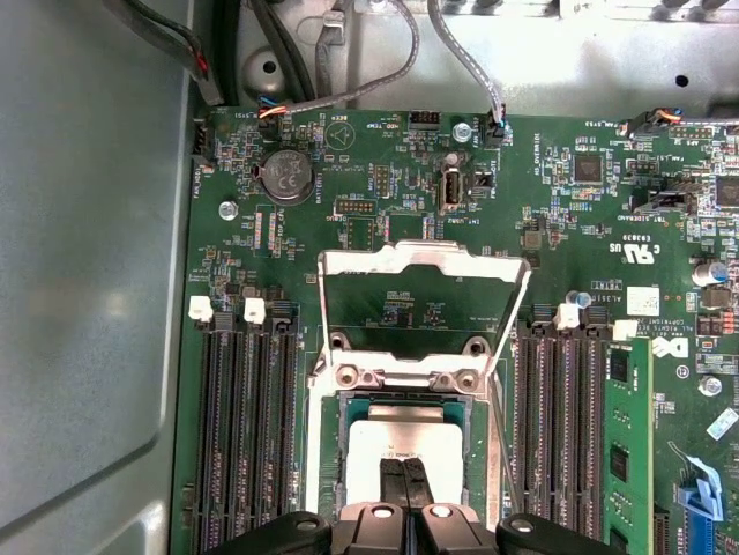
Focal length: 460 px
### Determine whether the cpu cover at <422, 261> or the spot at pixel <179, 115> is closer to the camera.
The cpu cover at <422, 261>.

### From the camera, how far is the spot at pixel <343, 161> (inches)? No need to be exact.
Approx. 7 inches.

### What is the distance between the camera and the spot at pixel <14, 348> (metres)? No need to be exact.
Approx. 0.10 metres.

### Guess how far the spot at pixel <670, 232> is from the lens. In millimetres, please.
Approx. 184 millimetres.

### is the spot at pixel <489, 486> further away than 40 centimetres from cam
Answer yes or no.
No.

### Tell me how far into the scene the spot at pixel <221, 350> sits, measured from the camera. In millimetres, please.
Approx. 181 millimetres.

